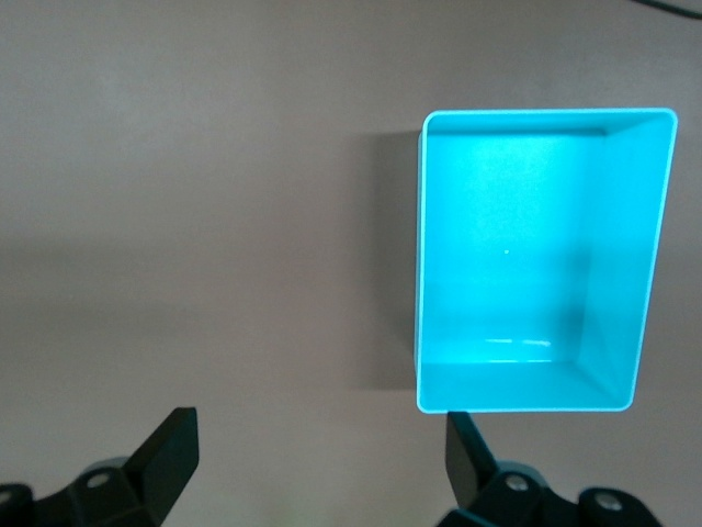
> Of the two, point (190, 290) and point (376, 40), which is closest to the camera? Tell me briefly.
Should be point (376, 40).
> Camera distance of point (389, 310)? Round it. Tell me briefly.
Looks like 55 centimeters.
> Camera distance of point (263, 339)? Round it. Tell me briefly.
Somewhere near 56 centimeters.
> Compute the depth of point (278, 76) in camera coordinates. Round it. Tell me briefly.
Roughly 49 centimeters from the viewpoint.
